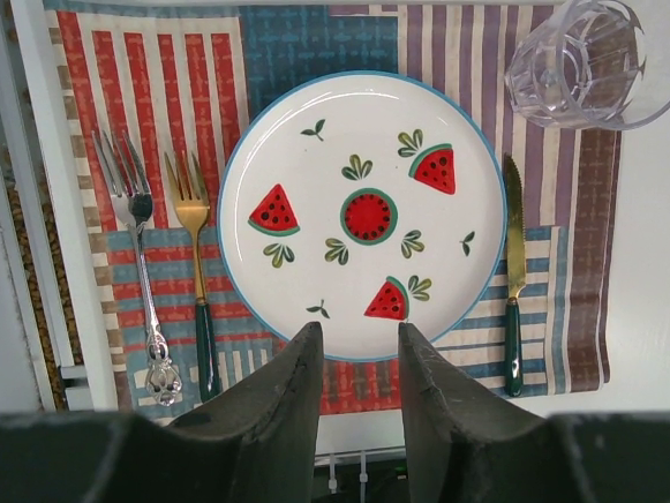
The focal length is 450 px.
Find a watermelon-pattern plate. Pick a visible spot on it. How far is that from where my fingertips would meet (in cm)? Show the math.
Where the fingertips would meet: at (358, 334), depth ≈ 14.9 cm
Watermelon-pattern plate: at (368, 215), depth ≈ 33.0 cm
Forward = object depth - fingertip depth = 33.0 - 14.9 = 18.1 cm
Right of the fingertips ≈ 0.4 cm
Down from the fingertips ≈ -6.4 cm
Straight-line distance = sqrt(forward^2 + right^2 + down^2) = sqrt(18.1^2 + 0.4^2 + (-6.4)^2) = 19.2 cm
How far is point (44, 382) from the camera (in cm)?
39.2
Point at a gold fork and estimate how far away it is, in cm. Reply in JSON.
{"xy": [193, 219], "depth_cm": 31.8}
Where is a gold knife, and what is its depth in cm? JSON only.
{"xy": [513, 264], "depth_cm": 35.5}
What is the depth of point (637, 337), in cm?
39.3
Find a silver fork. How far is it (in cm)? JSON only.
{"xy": [137, 231], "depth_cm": 31.6}
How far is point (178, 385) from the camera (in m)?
0.346
